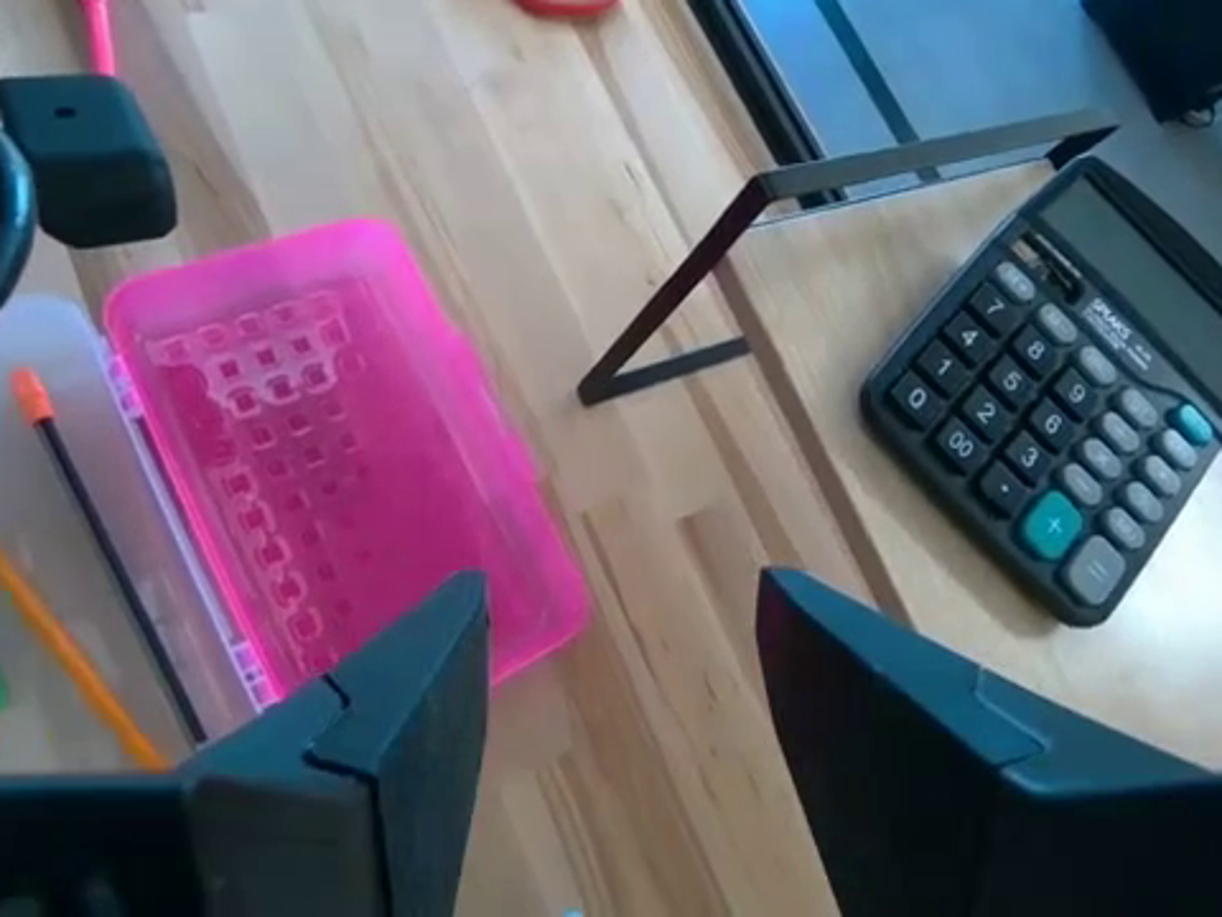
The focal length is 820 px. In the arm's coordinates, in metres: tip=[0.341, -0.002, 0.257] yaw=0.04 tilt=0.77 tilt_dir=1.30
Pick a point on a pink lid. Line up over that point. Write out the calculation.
Pink lid: pixel (352, 436)
Spot straight below the gripper: (400, 723)
Offset right in the image ≈ -0.031 m
Offset up in the image ≈ 0.126 m
Image right, in the arm's axes = (cos(yaw), sin(yaw)) = (cos(0.04), sin(0.04)) = (0.999, 0.040)
Image up, in the arm's axes = (-sin(yaw), cos(yaw)) = (-0.040, 0.999)
Move = offset right * image right + offset up * image up = -0.031 * (0.999, 0.040) + 0.126 * (-0.040, 0.999) = (-0.036, 0.125) m
Goal = tip + move = (0.341, -0.002) + (-0.036, 0.125) = (0.305, 0.123) m
Length of the move = sqrt((-0.036)^2 + 0.125^2) = 0.130 m
Lined up to begin with (within 0.02 m)? 0.130 >= 0.02, so no
